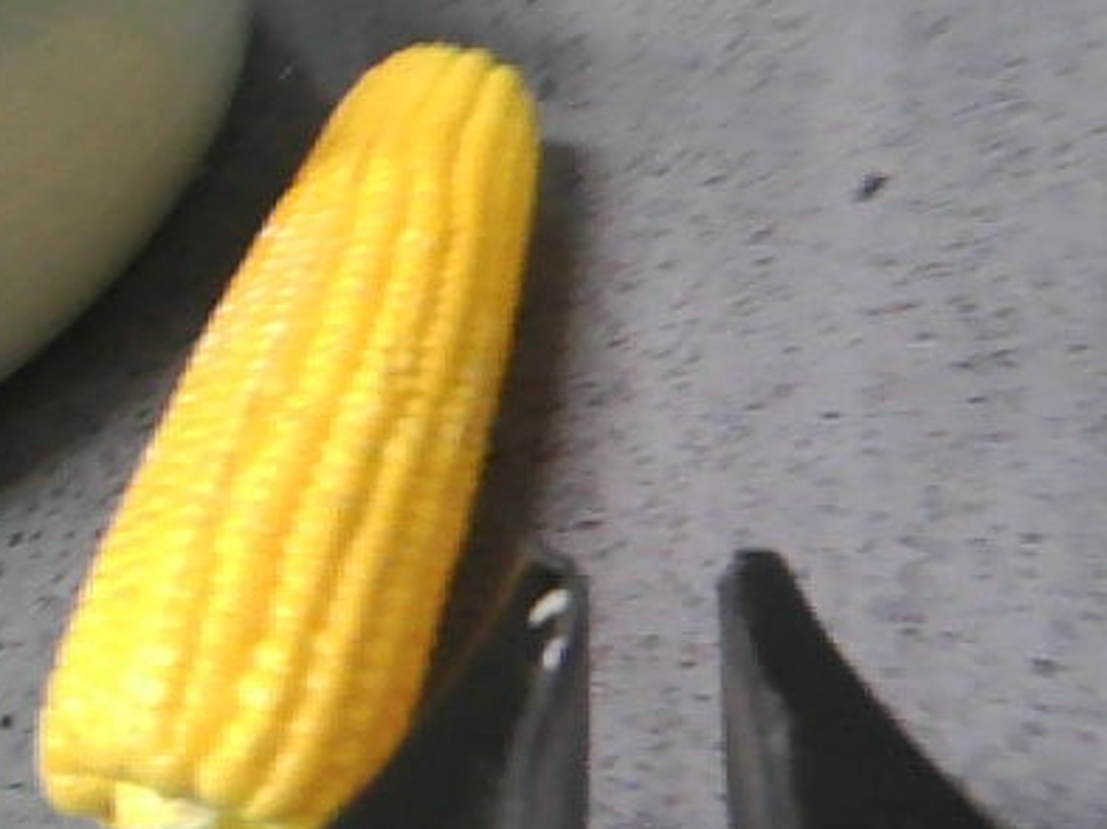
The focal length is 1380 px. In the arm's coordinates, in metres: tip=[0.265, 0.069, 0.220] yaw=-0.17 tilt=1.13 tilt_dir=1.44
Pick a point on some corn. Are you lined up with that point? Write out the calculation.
Corn: pixel (252, 635)
Where the gripper would land if lowered straight down: below the image
Gap right in the image ≈ -0.059 m
Gap up in the image ≈ 0.039 m
Image right, in the arm's axes = (cos(yaw), sin(yaw)) = (cos(-0.17), sin(-0.17)) = (0.986, -0.169)
Image up, in the arm's axes = (-sin(yaw), cos(yaw)) = (0.169, 0.986)
Move = gap right × image right + gap up × image up = -0.059 × (0.986, -0.169) + 0.039 × (0.169, 0.986) = (-0.052, 0.048) m
Goal = tip + move = (0.265, 0.069) + (-0.052, 0.048) = (0.213, 0.117) m
Distance to move = √((-0.052)² + 0.048²) = 0.071 m
Lined up (within 0.02 m)? 0.071 ≥ 0.02, so no
